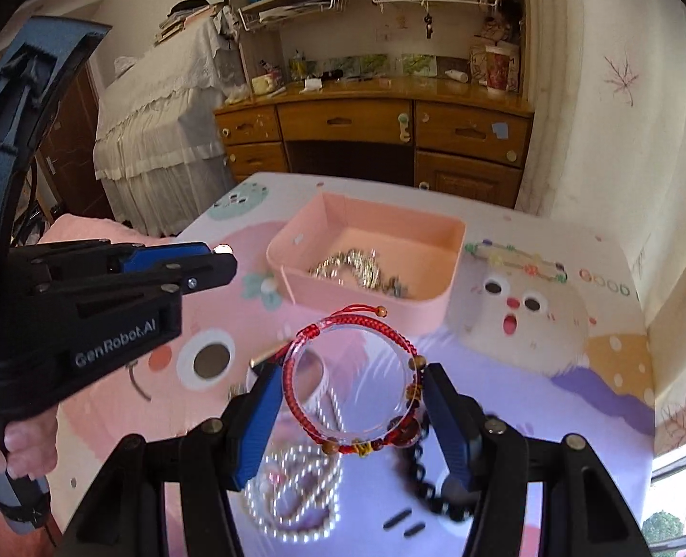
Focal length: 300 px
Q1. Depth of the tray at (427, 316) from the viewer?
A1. Approx. 225 mm

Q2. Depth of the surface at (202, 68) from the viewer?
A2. Approx. 958 mm

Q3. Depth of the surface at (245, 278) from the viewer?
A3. Approx. 329 mm

